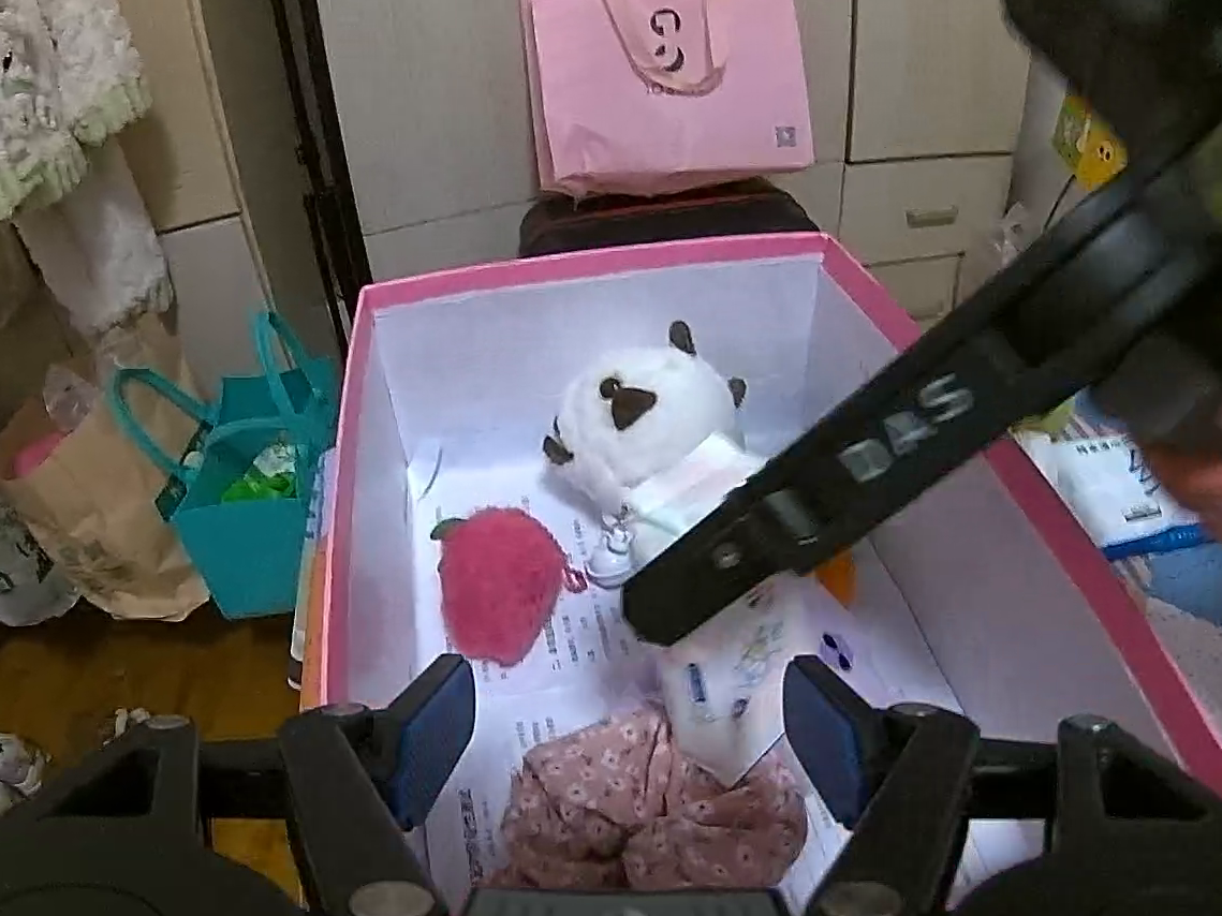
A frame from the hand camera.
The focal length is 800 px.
the pink tote bag at (666, 80)/the wipes pack closer to camera:
wipes pack
the floral pink cloth vs the pink box nearer camera:
floral pink cloth
width of the red strawberry plush at (500, 579) (cm):
5.3
larger camera distance the white plush at (645, 424) or the teal bag at (248, 510):
teal bag
